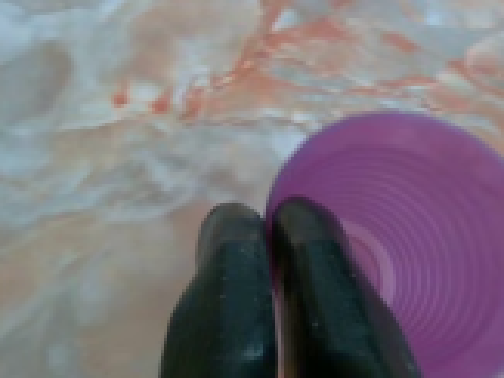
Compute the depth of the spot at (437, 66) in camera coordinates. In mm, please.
291

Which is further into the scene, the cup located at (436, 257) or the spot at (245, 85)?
spot at (245, 85)

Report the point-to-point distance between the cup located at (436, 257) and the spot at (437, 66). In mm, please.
198

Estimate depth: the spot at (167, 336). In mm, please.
63

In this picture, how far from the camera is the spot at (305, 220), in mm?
84

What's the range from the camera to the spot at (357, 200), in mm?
148

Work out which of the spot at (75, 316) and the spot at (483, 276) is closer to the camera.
spot at (483, 276)

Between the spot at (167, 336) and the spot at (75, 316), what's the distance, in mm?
129

